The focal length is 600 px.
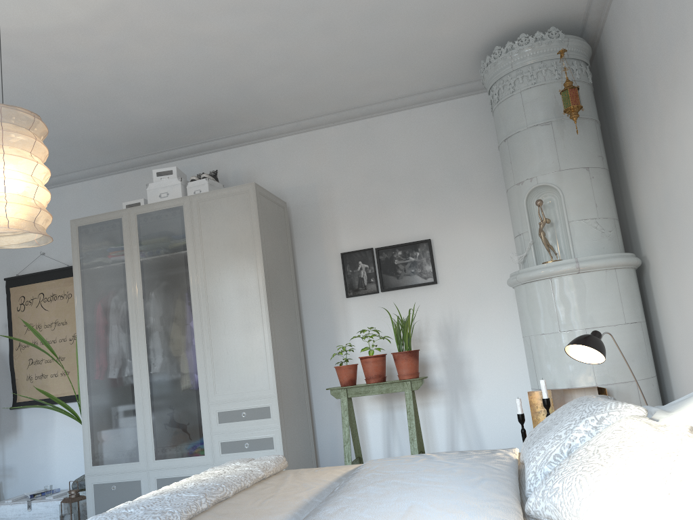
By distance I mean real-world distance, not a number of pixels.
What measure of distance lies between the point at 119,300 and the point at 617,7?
5922 millimetres

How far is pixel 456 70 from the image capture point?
164 inches

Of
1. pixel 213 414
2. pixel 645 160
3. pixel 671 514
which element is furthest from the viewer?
pixel 213 414

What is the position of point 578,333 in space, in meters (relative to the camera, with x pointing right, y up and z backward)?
(1.29, -0.35, -3.35)

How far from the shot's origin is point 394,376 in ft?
14.3

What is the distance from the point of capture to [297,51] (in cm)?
364

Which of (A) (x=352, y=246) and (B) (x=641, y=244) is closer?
(B) (x=641, y=244)

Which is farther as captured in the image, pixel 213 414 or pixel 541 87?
pixel 213 414

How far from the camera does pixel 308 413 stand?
14.1ft

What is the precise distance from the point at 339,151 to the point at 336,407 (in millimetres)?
1950

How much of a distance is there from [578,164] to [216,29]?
2.20 m

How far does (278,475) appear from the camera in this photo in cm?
228

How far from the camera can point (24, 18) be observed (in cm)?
300

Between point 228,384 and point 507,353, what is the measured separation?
1909mm

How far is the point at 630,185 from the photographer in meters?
3.65

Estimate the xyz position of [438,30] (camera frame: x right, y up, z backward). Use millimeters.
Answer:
(551, 1447, -3606)

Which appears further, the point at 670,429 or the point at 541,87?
the point at 541,87

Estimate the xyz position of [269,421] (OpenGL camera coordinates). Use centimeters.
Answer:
(-48, -94, -377)

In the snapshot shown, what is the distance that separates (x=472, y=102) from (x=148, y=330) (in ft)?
14.2

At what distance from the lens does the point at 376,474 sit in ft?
5.57

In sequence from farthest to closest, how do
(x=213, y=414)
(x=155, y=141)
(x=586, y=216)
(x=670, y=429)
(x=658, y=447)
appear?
1. (x=155, y=141)
2. (x=213, y=414)
3. (x=586, y=216)
4. (x=670, y=429)
5. (x=658, y=447)

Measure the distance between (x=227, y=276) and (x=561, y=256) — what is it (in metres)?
2.11

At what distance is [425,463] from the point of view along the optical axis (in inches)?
69.5
